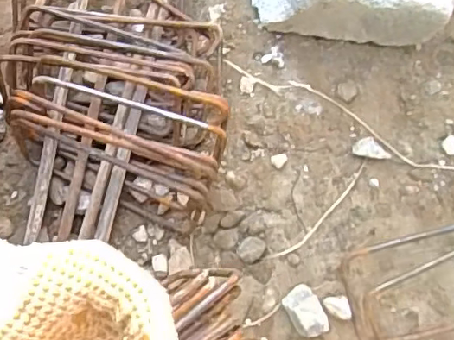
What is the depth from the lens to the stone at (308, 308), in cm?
39.7
